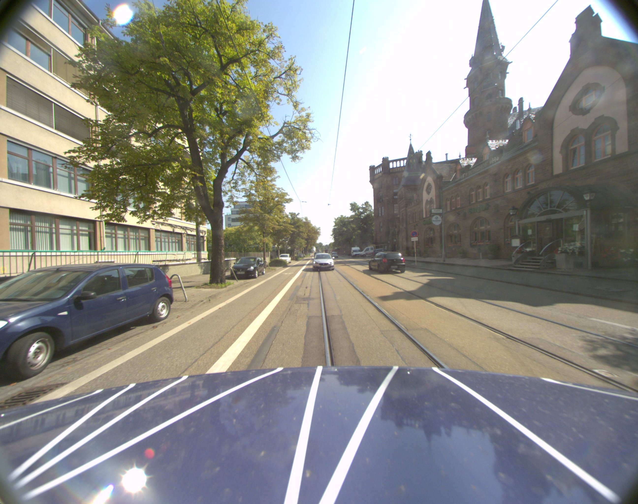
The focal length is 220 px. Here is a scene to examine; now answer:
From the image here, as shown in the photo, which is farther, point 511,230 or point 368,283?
point 511,230

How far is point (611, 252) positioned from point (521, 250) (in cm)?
361

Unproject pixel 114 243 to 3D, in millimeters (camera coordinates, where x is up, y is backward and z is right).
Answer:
(1015, -20288, -18643)

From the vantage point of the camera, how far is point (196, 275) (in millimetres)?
16189

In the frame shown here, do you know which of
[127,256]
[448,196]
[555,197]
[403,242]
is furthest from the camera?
[403,242]

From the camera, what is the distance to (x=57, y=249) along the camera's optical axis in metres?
15.6

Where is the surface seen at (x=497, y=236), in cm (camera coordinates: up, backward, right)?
(153, -1871, 1481)

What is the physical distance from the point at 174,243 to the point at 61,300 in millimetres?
28743

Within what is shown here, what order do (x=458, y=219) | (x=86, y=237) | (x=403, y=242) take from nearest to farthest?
(x=86, y=237), (x=458, y=219), (x=403, y=242)

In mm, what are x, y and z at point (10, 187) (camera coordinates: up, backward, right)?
(3908, -13115, -18126)

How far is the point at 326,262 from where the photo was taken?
746 inches

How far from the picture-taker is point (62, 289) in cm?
452

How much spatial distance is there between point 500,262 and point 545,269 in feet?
17.8

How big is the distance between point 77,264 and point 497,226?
33042 millimetres

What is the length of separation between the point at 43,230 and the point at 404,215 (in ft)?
133

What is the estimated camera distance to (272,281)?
13527 mm

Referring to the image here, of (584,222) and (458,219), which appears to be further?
(458,219)

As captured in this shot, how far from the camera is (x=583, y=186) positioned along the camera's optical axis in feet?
40.2

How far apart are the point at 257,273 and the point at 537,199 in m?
17.4

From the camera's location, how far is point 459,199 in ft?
78.1

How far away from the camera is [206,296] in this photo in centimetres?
894

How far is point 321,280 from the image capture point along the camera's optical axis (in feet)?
41.8

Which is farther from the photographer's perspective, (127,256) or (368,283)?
(127,256)
